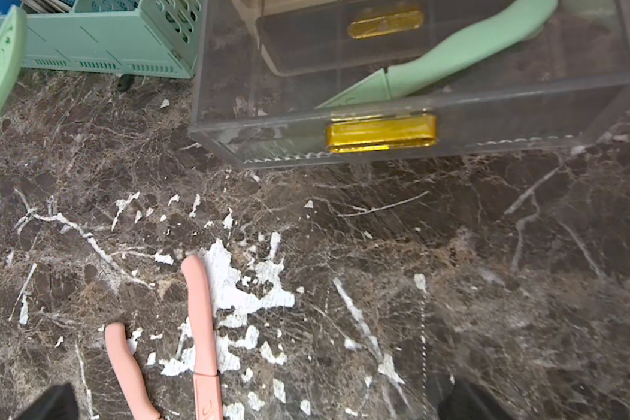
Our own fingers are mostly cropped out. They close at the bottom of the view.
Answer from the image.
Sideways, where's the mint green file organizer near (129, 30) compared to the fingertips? 4.7in to the left
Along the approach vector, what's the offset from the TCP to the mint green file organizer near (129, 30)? 12.4in
